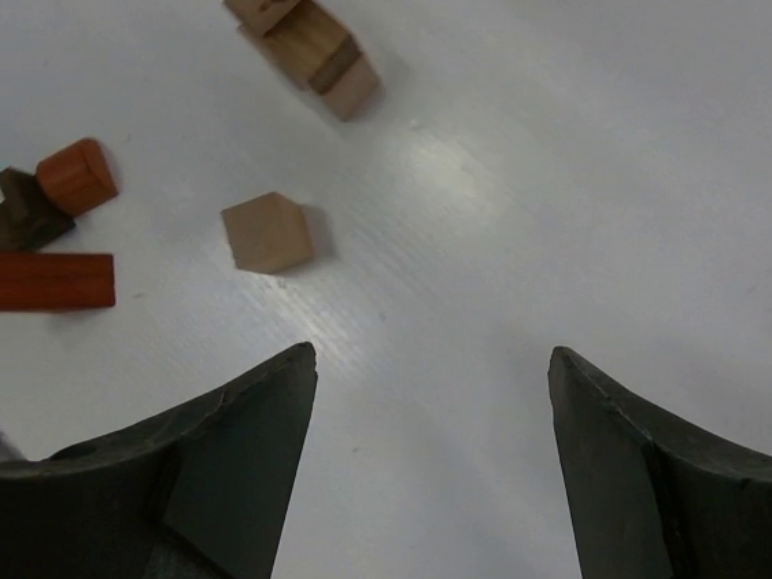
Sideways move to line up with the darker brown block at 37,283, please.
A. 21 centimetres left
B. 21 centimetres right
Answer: A
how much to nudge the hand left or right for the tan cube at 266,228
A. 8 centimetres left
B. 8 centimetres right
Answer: A
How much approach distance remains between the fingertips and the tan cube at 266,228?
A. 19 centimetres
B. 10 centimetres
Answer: B
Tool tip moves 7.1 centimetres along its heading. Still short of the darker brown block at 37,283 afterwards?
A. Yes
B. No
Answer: A
